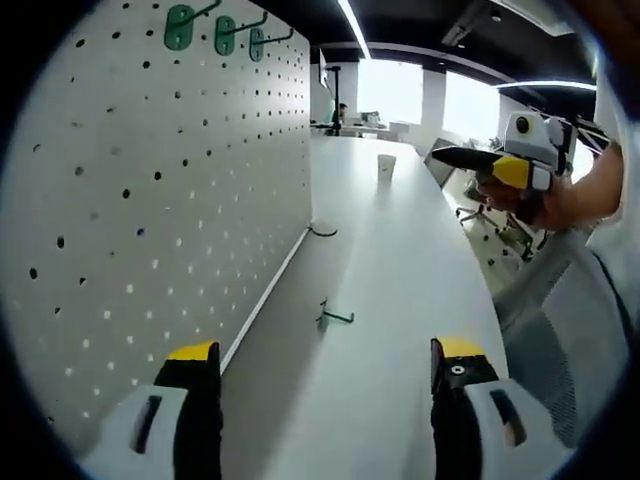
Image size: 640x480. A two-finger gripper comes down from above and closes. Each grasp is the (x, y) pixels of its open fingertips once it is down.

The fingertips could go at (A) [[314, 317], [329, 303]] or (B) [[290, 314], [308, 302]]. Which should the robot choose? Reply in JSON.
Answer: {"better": "A", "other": "misses"}

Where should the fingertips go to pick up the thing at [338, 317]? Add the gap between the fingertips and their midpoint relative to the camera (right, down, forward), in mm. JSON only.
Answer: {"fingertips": [[326, 327], [339, 308]], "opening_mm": 33, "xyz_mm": [12, 92, 254]}

